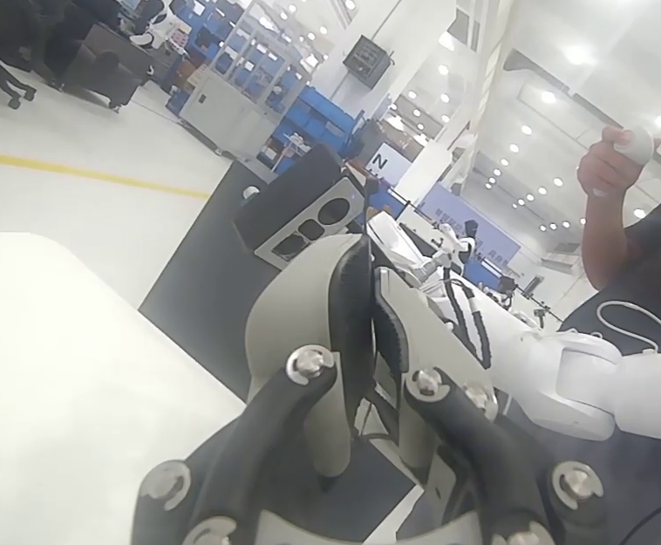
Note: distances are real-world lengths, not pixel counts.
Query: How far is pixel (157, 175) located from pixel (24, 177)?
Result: 1.36 metres.
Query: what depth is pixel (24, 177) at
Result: 2.29 metres.
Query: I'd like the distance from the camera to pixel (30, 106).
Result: 3.11 metres.
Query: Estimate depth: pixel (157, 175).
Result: 3.61 metres.
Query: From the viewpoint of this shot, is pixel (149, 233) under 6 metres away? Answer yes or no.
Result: Yes.
